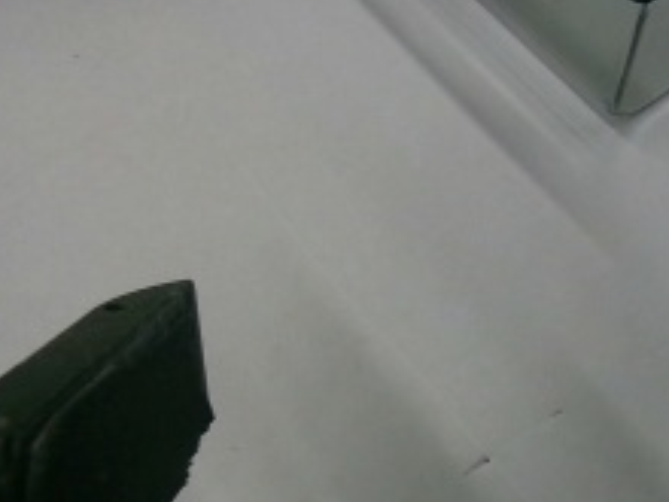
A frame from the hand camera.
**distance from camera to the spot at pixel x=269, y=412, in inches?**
5.7 in

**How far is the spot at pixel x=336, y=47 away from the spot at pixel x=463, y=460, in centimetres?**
11.3 cm

